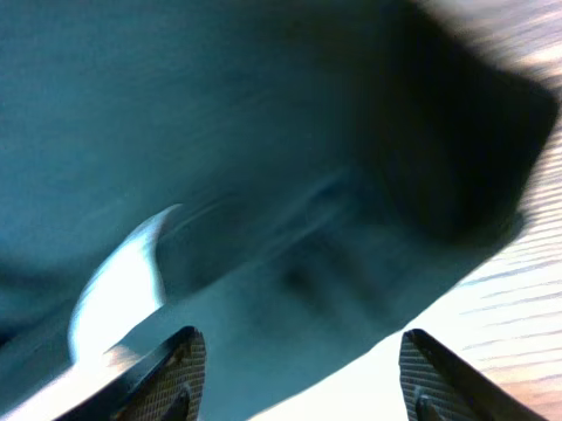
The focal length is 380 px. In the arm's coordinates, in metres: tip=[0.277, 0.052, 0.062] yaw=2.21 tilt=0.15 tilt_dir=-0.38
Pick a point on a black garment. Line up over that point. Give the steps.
Black garment: at (300, 116)
Where the gripper would land: (324, 211)
Error right in the picture ≈ -0.010 m
Error up in the picture ≈ 0.039 m
Picture right, in the arm's axes = (cos(yaw), sin(yaw)) = (cos(2.21), sin(2.21)) = (-0.597, 0.803)
Picture up, in the arm's axes = (-sin(yaw), cos(yaw)) = (-0.803, -0.597)
Move = error right × picture right + error up × picture up = -0.010 × (-0.597, 0.803) + 0.039 × (-0.803, -0.597) = (-0.025, -0.031) m
Target = tip + move = (0.277, 0.052) + (-0.025, -0.031) = (0.252, 0.021) m
Length of the move = √((-0.025)² + (-0.031)²) = 0.040 m
Lined up before moving (within 0.02 m)? 0.040 ≥ 0.02, so no
